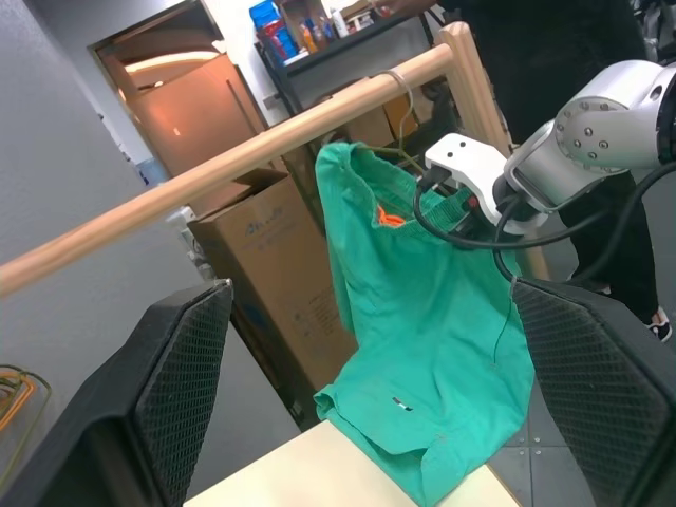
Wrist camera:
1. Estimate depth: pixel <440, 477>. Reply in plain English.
About 12.4 inches.
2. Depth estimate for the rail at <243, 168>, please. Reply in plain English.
It's roughly 14.6 inches from the lens.
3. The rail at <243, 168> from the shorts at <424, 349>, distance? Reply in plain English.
They're about 9.6 inches apart.
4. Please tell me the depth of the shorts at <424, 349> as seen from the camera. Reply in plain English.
16.2 inches from the camera.
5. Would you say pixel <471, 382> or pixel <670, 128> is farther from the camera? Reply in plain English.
Pixel <471, 382> is the more distant one.
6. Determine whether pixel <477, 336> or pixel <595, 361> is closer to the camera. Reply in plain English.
I'd say pixel <595, 361>.
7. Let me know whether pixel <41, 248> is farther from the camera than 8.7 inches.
yes
